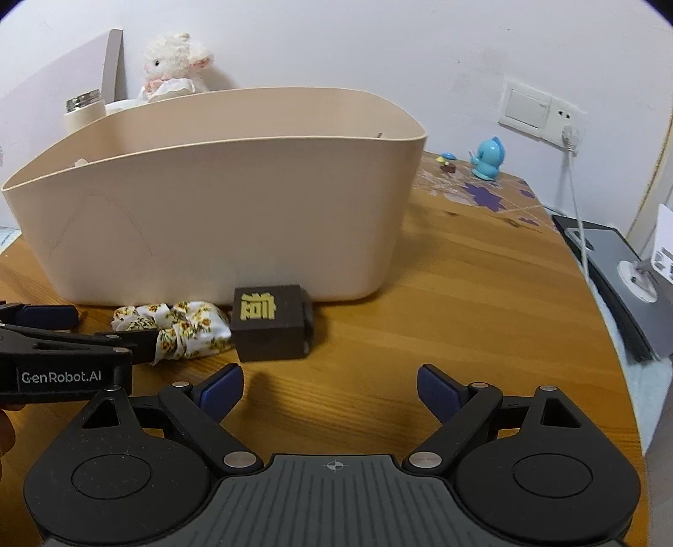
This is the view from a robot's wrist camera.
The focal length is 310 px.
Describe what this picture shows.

An open gripper faces a wooden table with a large beige bin, a dark block with a gold symbol and a floral fabric item, while another gripper reaches in from the left and small toys sit near the wall.

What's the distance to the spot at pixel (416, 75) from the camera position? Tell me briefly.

The range from the camera to the spot at pixel (416, 75) is 41.4 cm.

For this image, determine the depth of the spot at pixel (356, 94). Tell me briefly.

The range from the camera to the spot at pixel (356, 94) is 26.2 cm.

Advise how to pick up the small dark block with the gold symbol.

Close the jaws gently on two opposite sides of the block and lift it straight up.

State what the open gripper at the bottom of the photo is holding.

Nothing; its jaws are empty.

